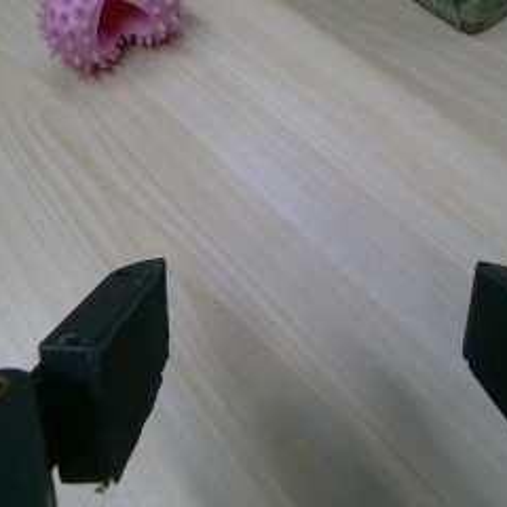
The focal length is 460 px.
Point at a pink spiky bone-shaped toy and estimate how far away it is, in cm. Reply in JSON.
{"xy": [87, 26], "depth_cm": 17.4}
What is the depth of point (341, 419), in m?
0.128
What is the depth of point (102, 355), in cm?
6.5
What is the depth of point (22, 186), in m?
0.172
